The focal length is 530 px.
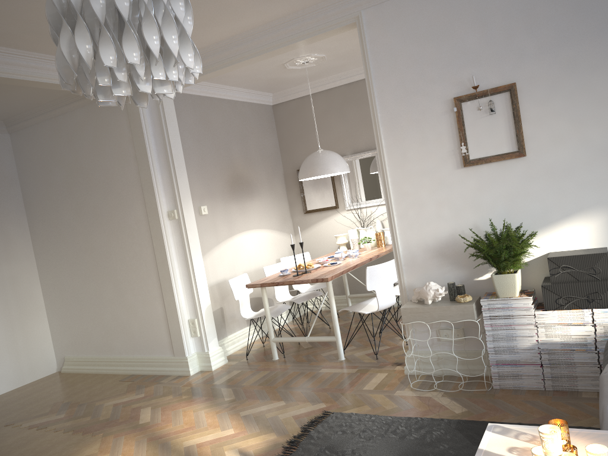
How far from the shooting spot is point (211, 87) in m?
5.56

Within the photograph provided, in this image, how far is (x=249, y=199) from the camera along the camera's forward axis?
601 cm

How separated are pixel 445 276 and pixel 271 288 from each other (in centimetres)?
285

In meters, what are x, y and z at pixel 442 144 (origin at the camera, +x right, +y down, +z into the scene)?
(0.95, -0.63, 3.60)

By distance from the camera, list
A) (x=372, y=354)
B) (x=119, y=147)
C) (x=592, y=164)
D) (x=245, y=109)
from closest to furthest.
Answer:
(x=592, y=164)
(x=372, y=354)
(x=119, y=147)
(x=245, y=109)

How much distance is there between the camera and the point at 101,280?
17.5ft

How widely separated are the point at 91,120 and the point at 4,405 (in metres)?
2.81

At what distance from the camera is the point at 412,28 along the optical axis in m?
3.59

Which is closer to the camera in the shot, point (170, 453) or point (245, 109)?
point (170, 453)

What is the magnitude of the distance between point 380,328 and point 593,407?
2281mm

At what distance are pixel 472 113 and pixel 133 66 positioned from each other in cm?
274

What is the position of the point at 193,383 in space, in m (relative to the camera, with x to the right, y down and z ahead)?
(-0.96, 1.29, 4.61)

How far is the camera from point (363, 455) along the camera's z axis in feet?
9.30

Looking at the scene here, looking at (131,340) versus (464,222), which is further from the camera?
(131,340)

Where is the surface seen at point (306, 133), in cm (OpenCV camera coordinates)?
(3, -126, 650)

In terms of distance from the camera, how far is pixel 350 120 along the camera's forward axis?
20.3 feet

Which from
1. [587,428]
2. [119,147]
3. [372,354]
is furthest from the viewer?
[119,147]

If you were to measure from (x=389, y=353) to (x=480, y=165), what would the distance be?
183cm

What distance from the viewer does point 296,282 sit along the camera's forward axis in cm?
451

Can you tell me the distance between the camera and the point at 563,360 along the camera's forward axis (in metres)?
3.18

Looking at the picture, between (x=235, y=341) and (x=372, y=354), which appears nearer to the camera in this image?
(x=372, y=354)

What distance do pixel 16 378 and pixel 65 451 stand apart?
2331mm

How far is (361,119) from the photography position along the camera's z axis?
241 inches
